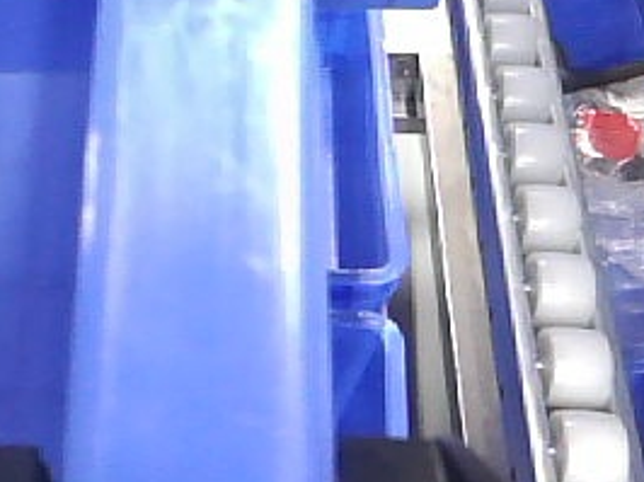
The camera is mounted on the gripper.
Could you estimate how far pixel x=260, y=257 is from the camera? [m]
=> Approximately 0.101 meters
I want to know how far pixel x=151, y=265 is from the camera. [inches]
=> Approximately 3.9 inches
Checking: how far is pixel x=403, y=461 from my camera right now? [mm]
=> Approximately 108 millimeters
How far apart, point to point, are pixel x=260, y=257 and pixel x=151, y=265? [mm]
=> Approximately 9 millimeters
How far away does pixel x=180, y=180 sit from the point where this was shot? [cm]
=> Approximately 10.4 centimeters
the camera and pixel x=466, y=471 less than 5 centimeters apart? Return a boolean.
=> False
